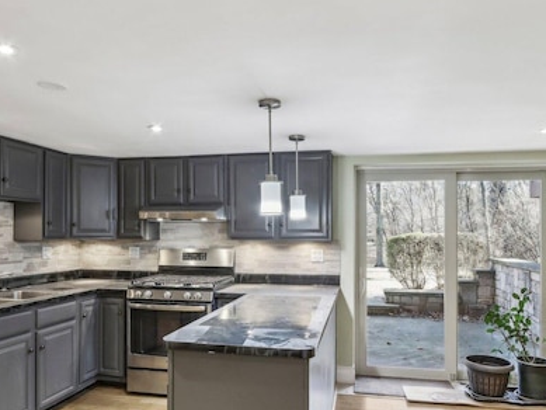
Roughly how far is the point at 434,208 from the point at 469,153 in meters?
0.59

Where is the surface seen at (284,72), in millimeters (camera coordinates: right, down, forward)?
(50, -603, 2113)

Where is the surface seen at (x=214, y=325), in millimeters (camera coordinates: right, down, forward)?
(-290, 592, 2145)

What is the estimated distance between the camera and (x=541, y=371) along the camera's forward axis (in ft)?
11.9

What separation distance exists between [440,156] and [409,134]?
0.95 metres

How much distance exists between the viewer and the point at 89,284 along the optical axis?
4.12m

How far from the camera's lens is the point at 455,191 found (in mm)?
4314

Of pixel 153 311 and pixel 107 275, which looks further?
pixel 107 275

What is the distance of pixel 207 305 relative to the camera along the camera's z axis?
365 cm

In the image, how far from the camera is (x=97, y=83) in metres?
2.26

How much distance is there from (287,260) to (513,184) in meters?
2.23

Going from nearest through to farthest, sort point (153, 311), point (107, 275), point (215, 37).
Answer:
point (215, 37) < point (153, 311) < point (107, 275)

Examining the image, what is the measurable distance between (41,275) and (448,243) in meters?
3.85

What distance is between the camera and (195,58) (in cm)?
195

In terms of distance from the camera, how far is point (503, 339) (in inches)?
162

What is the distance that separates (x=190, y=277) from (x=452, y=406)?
252 cm

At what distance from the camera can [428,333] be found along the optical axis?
4294 millimetres

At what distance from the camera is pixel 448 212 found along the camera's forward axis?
4308mm

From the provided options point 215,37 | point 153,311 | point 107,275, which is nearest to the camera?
point 215,37

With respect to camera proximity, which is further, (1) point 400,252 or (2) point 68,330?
(1) point 400,252

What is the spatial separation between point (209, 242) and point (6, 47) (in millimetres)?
2807

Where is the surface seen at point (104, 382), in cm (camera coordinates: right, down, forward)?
(-155, 163, 395)

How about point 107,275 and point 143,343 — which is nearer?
point 143,343
